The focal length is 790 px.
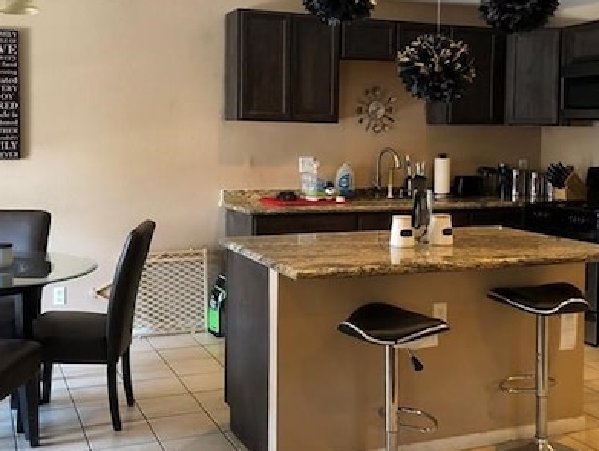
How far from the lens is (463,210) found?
5610mm

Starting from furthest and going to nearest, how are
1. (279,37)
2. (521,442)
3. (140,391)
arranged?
1. (279,37)
2. (140,391)
3. (521,442)

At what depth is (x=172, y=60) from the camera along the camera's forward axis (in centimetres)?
537

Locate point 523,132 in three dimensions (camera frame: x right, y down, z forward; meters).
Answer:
(1.84, -0.76, 6.43)

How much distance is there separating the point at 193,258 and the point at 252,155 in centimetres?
84

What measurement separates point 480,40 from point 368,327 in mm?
3611

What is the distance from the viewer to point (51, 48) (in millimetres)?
5089

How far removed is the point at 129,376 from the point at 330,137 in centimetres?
250

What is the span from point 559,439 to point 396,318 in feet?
4.07

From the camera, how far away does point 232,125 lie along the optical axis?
18.4 feet

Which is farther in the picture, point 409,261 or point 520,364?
point 520,364

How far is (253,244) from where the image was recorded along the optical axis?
11.4ft

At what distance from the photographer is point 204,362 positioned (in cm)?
493

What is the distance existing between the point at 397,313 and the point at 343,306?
0.27 metres

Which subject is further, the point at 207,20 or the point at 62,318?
the point at 207,20

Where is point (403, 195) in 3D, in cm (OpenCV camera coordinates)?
(78, -22, 587)

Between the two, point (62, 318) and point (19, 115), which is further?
point (19, 115)

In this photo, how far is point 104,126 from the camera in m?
5.27

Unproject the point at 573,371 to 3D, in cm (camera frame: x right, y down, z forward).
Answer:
(132, 70, 383)

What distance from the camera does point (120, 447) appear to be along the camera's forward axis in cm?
362

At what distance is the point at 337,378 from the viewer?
3.38 meters

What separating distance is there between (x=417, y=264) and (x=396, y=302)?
401 millimetres

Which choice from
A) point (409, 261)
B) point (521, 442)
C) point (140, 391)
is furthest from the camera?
point (140, 391)
